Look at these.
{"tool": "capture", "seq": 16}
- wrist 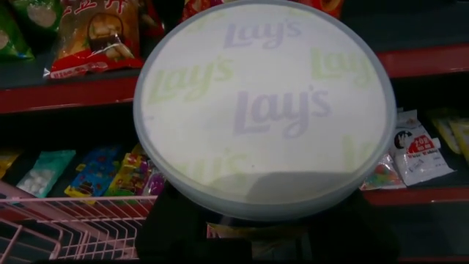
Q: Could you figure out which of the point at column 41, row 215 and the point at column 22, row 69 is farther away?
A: The point at column 41, row 215.
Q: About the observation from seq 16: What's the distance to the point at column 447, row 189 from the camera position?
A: 24.8 inches.
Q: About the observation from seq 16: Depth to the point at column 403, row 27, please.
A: 15.8 inches.
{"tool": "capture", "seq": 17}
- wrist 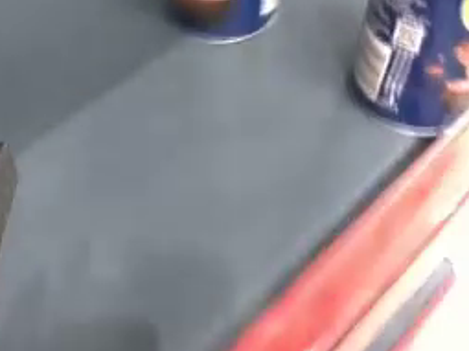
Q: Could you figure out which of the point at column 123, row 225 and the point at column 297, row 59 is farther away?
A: The point at column 297, row 59.
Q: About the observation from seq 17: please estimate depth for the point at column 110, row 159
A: 11.7 inches.
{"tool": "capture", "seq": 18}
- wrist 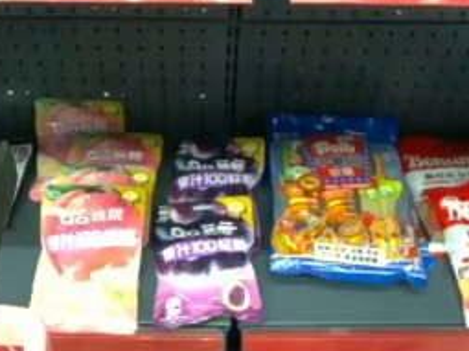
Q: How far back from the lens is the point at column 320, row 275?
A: 24.3 inches.
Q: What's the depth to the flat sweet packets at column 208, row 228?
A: 25.8 inches.
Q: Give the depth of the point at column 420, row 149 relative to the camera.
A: 30.2 inches.
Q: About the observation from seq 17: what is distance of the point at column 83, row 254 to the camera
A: 10.4 inches.
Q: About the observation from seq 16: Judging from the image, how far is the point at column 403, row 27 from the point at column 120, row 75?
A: 19.1 inches.
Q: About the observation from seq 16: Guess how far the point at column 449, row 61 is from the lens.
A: 13.9 inches.
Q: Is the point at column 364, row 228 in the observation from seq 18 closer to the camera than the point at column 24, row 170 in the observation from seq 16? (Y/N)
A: Y.
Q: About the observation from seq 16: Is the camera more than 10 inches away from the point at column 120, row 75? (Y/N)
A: Y.
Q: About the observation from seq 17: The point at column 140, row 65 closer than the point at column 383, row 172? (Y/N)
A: N.
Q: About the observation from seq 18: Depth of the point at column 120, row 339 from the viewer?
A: 22.8 inches.
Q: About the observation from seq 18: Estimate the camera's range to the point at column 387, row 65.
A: 28.4 inches.
